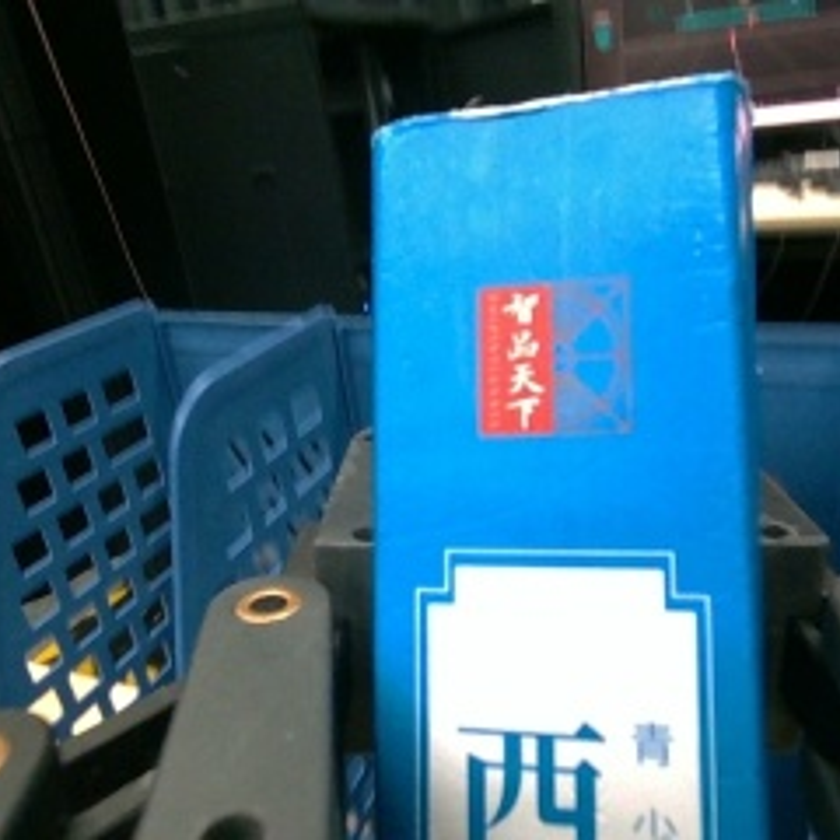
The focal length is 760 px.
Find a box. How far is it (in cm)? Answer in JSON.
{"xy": [568, 603], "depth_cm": 6.9}
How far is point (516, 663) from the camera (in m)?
0.070
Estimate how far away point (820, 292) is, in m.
1.814
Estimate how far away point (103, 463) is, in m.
0.273
